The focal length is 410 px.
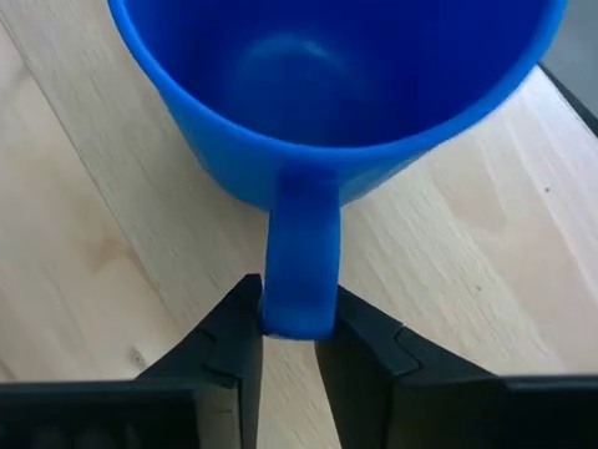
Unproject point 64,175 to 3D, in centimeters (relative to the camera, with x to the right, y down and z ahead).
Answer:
(-17.6, -3.7, 28.6)

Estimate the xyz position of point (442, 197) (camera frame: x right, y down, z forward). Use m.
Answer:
(0.058, -0.011, 0.173)

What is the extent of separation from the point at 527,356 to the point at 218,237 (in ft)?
0.417

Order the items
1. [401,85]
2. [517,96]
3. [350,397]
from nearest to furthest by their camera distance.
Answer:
[350,397]
[401,85]
[517,96]

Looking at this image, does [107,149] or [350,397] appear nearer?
[350,397]

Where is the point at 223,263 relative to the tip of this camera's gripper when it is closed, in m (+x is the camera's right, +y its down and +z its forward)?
(-0.027, -0.004, 0.039)

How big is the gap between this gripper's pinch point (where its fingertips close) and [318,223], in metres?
0.032

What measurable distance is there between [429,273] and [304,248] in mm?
97

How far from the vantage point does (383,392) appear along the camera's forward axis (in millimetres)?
66

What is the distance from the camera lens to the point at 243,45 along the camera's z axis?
0.484 feet

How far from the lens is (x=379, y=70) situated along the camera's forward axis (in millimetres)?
144

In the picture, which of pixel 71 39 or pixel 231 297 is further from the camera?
pixel 71 39

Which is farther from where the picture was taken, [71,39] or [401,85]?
[71,39]

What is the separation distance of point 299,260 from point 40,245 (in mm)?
266

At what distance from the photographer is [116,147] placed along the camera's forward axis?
0.494 feet

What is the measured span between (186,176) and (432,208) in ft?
0.328

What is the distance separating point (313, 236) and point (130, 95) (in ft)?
0.376

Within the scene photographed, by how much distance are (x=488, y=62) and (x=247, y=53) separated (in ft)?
0.292

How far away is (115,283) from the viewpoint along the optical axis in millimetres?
277

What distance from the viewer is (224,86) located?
0.489 feet

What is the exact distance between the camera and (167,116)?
0.156 metres

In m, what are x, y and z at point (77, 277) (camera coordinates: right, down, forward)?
(-0.157, 0.038, 0.273)

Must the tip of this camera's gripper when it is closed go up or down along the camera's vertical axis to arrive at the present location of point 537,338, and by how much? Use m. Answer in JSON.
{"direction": "down", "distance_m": 0.026}

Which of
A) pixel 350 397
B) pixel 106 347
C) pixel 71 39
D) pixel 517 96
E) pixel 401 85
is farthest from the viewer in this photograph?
pixel 106 347

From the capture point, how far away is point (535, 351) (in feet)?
0.543

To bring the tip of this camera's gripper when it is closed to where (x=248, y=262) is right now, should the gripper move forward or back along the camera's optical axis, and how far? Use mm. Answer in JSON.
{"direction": "forward", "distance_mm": 41}

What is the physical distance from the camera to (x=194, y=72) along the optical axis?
133mm
